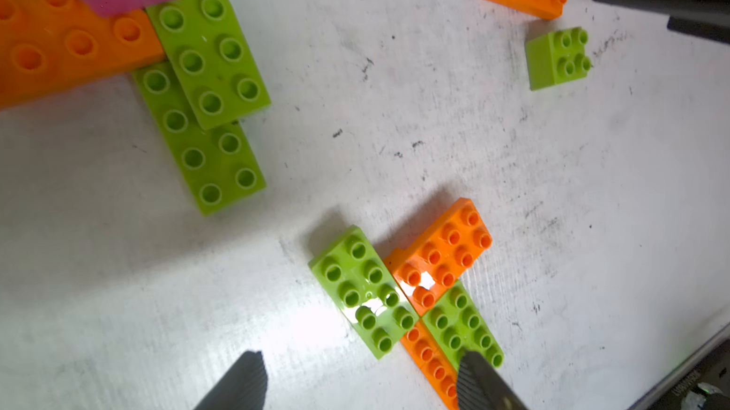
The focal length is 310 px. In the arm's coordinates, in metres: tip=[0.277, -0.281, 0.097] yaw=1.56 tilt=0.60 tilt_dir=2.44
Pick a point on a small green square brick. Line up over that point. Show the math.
Small green square brick: at (350, 269)
Going straight down, the gripper lands at: (301, 286)
Gap right in the picture ≈ 0.021 m
Gap up in the picture ≈ 0.010 m
Picture right, in the arm's axes = (cos(yaw), sin(yaw)) = (cos(1.56), sin(1.56)) = (0.011, 1.000)
Picture up, in the arm's axes = (-sin(yaw), cos(yaw)) = (-1.000, 0.011)
Move = gap right × picture right + gap up × picture up = 0.021 × (0.011, 1.000) + 0.010 × (-1.000, 0.011) = (-0.010, 0.021) m
New position = tip + move = (0.277, -0.281) + (-0.010, 0.021) = (0.267, -0.260) m
Length of the move = √((-0.010)² + 0.021²) = 0.023 m
Lined up before moving (within 0.02 m)? 0.023 ≥ 0.02, so no
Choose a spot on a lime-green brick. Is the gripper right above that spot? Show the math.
Lime-green brick: at (212, 154)
Going straight down, the gripper lands at: (301, 286)
Gap right in the picture ≈ -0.043 m
Gap up in the picture ≈ 0.064 m
Picture right, in the arm's axes = (cos(yaw), sin(yaw)) = (cos(1.56), sin(1.56)) = (0.011, 1.000)
Picture up, in the arm's axes = (-sin(yaw), cos(yaw)) = (-1.000, 0.011)
Move = gap right × picture right + gap up × picture up = -0.043 × (0.011, 1.000) + 0.064 × (-1.000, 0.011) = (-0.064, -0.042) m
New position = tip + move = (0.277, -0.281) + (-0.064, -0.042) = (0.213, -0.323) m
Length of the move = √((-0.064)² + (-0.042)²) = 0.077 m
Lined up (within 0.02 m)? 0.077 ≥ 0.02, so no
